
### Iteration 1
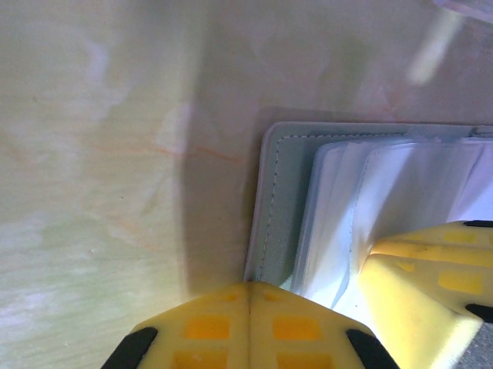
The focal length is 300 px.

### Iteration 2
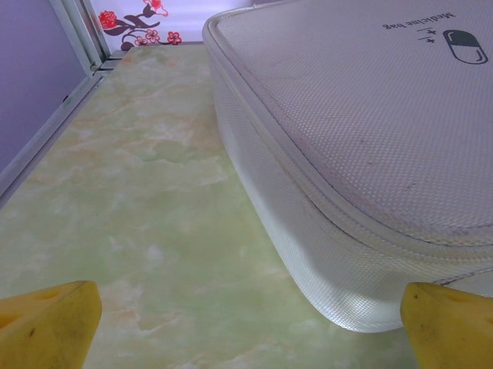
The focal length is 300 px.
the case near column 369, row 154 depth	0.110 metres
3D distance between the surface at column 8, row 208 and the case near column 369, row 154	0.262 metres
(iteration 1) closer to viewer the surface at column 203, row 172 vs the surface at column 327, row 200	the surface at column 203, row 172
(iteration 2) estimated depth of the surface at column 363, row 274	0.112 metres
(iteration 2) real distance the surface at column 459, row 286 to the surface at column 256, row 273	0.102 metres
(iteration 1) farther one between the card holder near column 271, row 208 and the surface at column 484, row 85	the surface at column 484, row 85
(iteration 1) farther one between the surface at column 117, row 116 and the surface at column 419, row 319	the surface at column 419, row 319
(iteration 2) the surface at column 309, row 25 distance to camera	0.191 metres
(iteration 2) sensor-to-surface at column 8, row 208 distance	0.232 metres
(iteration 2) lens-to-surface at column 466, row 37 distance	0.167 metres
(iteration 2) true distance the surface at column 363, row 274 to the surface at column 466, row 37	0.151 metres
